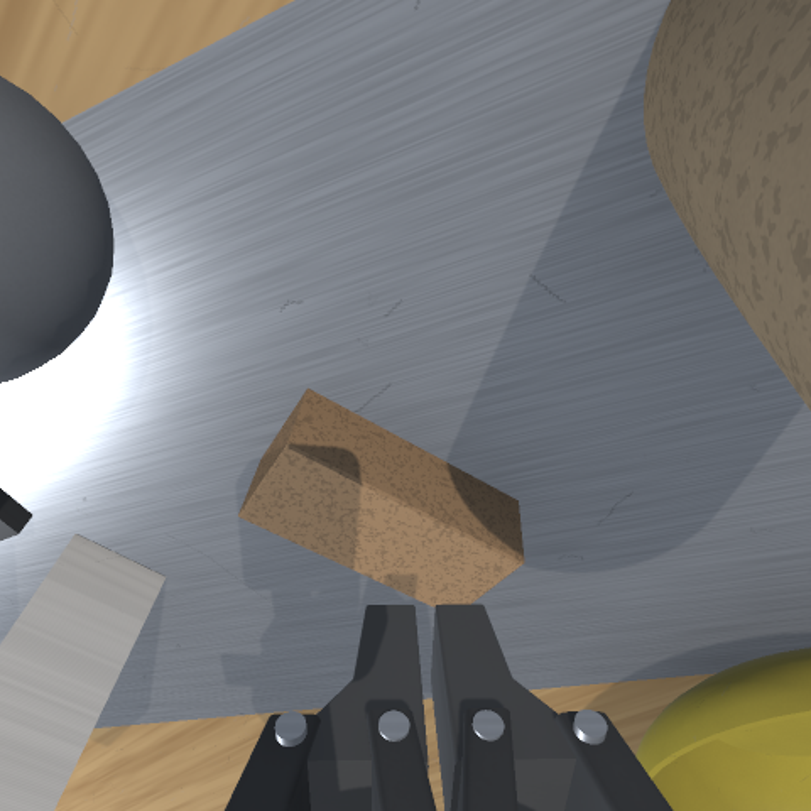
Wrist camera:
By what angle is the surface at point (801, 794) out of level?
Approx. 37 degrees.

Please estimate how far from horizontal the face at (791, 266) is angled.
Approx. 90 degrees.

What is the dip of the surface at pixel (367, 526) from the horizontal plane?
Approx. 0 degrees.

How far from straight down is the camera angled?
Approx. 37 degrees.

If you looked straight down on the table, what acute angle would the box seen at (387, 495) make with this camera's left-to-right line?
Approx. 32 degrees.

